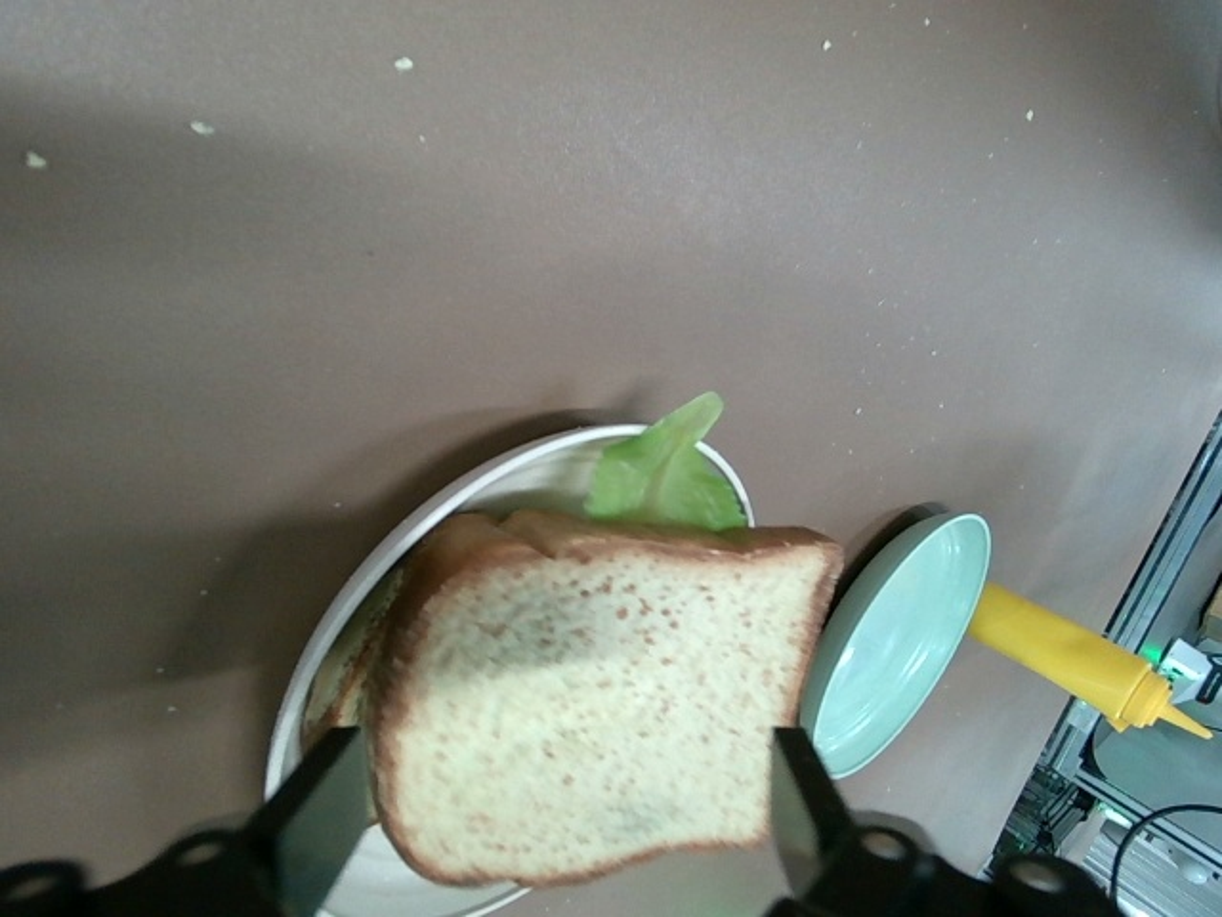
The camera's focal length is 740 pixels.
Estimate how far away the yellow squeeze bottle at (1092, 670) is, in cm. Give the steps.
True size ~ 4.9 cm
Edges: (1075, 696), (1111, 642)
Size in the image = sqrt((1111 - 1075)**2 + (696 - 642)**2) = 65 px
Depth = focal length * true size / size in the image = 740 * 4.9 / 65 = 55.8 cm
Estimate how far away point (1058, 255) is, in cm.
48.2
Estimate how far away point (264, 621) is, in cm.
20.9
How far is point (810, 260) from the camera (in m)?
0.309
